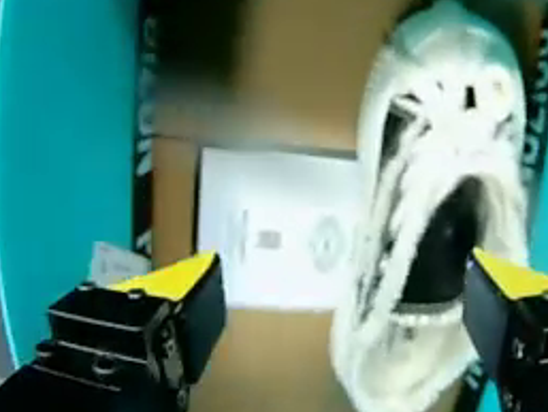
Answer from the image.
Q: Give the depth of the spot at (x=233, y=376) relative to the camera. Measure in m. Just the number.
A: 0.330
Q: Give me the range from the camera to the spot at (x=237, y=274). Measure in m. Just the number.
A: 0.308
Q: Give the depth of the spot at (x=86, y=9) relative to the camera. Measure in m. Just the number.
A: 0.173
Q: Camera distance of the spot at (x=271, y=54)? Measure in m. Just the number.
A: 0.267
Q: If I drew a straight line from the spot at (x=237, y=274) to the spot at (x=233, y=246), how long would it be? Measure in m. Just the number.
A: 0.020
